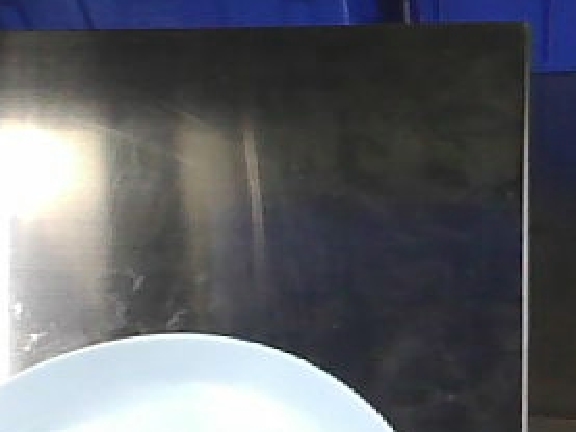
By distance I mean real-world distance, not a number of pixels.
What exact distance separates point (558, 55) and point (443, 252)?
669mm

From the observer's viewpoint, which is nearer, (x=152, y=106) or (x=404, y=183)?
(x=404, y=183)

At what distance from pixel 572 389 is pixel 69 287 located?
1.640ft

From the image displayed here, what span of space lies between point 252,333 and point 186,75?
0.140 meters

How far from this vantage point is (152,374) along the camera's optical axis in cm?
34.0

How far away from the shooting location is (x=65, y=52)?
18.58 inches

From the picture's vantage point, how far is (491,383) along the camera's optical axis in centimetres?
32.7

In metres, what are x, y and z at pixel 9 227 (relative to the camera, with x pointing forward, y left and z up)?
(0.411, 0.106, -0.005)

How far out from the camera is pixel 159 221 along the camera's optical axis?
399 mm

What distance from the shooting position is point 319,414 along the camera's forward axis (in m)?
0.320

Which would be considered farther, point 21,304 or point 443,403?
point 21,304

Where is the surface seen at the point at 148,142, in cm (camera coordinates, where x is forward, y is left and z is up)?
(42.8, 5.6, 3.0)

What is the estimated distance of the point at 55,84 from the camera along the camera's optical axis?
0.460m

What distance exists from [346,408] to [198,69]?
0.628 ft

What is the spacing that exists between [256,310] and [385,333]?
0.047m

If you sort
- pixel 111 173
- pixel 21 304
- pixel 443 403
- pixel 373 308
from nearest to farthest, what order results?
pixel 443 403 < pixel 373 308 < pixel 21 304 < pixel 111 173

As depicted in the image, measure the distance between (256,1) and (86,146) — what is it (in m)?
0.611

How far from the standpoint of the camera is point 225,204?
1.308 ft

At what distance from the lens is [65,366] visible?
1.109ft

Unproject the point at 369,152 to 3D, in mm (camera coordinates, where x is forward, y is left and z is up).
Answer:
(403, -32, 25)

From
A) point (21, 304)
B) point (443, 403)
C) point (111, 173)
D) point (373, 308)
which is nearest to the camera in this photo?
point (443, 403)

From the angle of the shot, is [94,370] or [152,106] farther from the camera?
[152,106]

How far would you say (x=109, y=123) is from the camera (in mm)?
440
